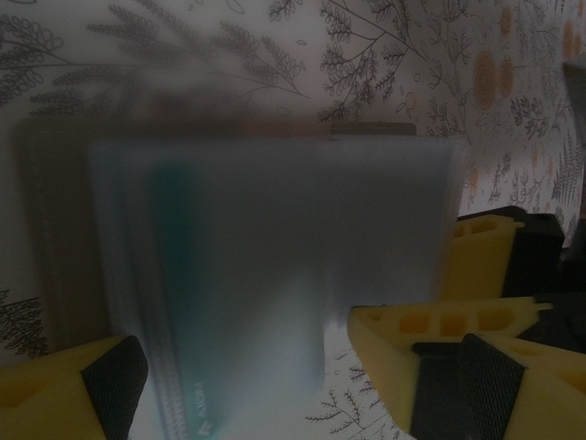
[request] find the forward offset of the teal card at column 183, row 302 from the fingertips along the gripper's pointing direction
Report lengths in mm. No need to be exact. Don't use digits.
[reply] Fourteen millimetres
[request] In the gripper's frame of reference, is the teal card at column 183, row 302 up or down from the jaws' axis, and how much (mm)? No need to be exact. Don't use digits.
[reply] Up four millimetres
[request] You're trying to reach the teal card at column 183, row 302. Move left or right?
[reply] Left
